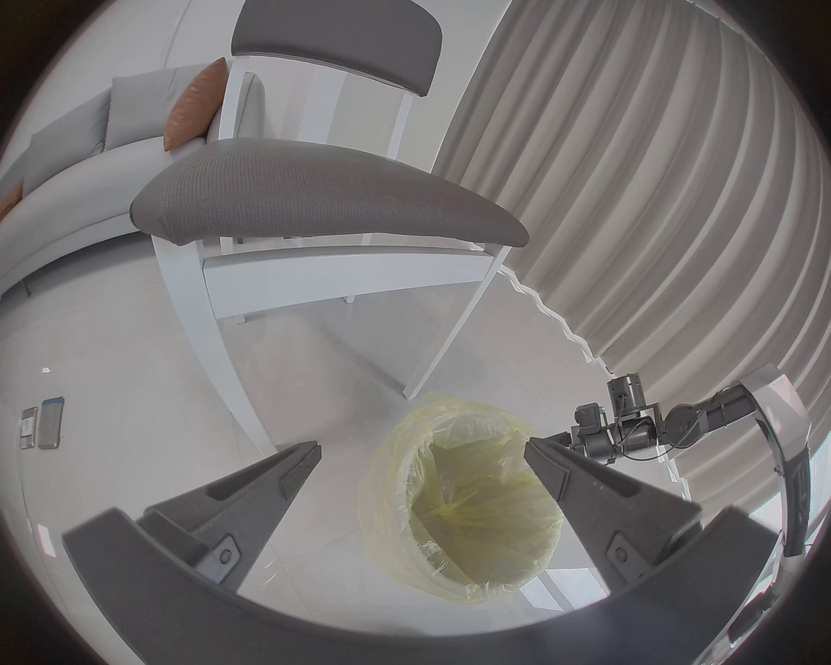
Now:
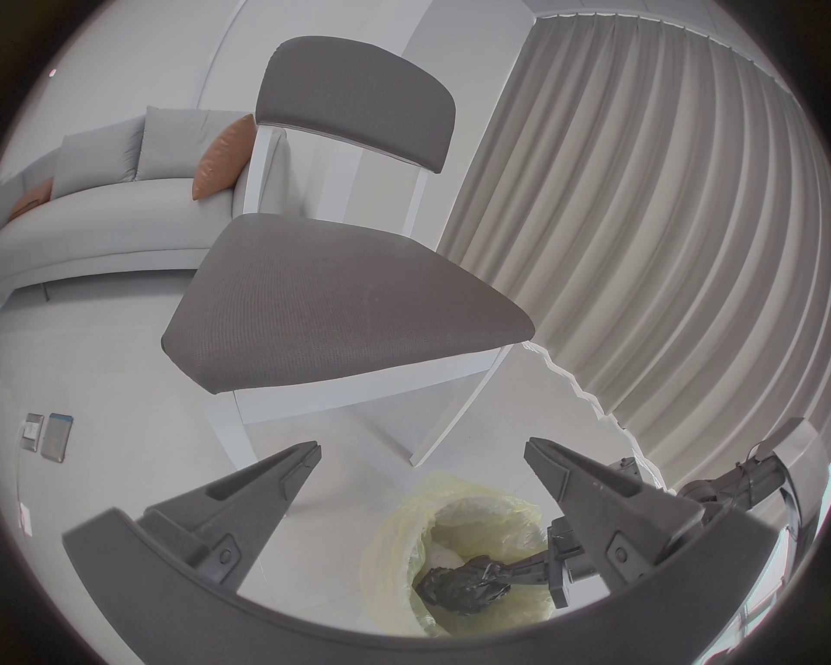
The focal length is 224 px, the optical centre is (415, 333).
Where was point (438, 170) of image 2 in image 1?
[423, 93]
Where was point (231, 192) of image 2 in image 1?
[204, 140]
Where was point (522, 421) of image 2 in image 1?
[513, 360]
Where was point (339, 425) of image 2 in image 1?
[330, 361]
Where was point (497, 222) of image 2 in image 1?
[487, 163]
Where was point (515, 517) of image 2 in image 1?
[514, 436]
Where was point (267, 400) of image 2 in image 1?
[241, 279]
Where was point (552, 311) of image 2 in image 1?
[543, 254]
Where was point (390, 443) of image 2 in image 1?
[382, 376]
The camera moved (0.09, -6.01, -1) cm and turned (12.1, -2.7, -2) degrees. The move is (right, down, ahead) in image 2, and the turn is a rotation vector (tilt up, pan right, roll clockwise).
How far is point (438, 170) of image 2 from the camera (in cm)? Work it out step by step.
In image 1: (423, 93)
Lens distortion: too large to triangulate
Depth by eye ~ 43.3 cm
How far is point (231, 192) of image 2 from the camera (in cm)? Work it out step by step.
In image 1: (204, 140)
Lens distortion: too large to triangulate
Depth by eye ~ 56.3 cm
